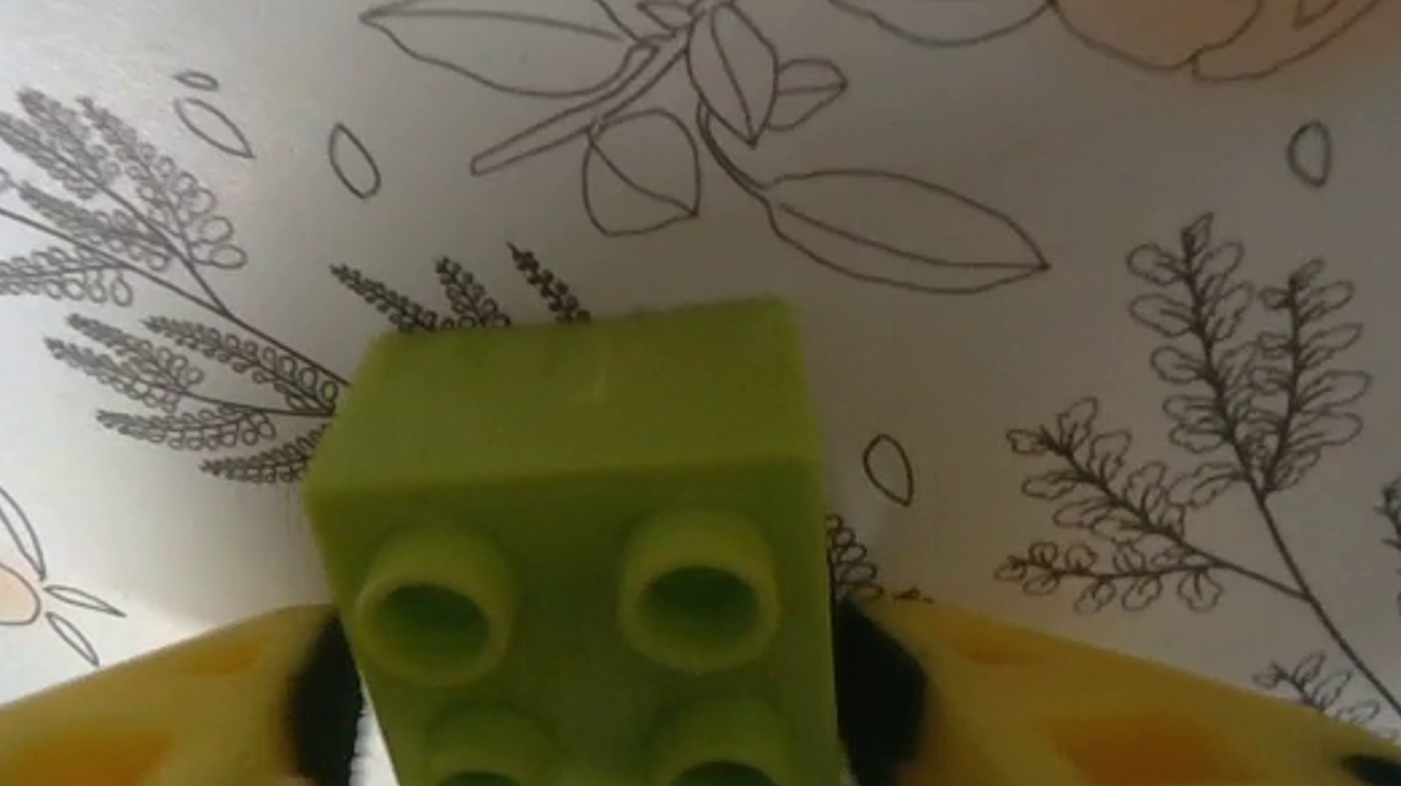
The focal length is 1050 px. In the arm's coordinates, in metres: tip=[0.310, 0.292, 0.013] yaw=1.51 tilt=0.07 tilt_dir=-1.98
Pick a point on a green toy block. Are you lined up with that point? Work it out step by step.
Green toy block: pixel (570, 519)
Going straight down, the gripper lands at: (611, 650)
Gap right in the image ≈ -0.002 m
Gap up in the image ≈ 0.028 m
Image right, in the arm's axes = (cos(yaw), sin(yaw)) = (cos(1.51), sin(1.51)) = (0.061, 0.998)
Image up, in the arm's axes = (-sin(yaw), cos(yaw)) = (-0.998, 0.061)
Move = gap right × image right + gap up × image up = -0.002 × (0.061, 0.998) + 0.028 × (-0.998, 0.061) = (-0.028, 0.000) m
New position = tip + move = (0.310, 0.292) + (-0.028, 0.000) = (0.282, 0.292) m
Distance to move = √((-0.028)² + 0.000²) = 0.028 m
Lined up (within 0.02 m)? 0.028 ≥ 0.02, so no
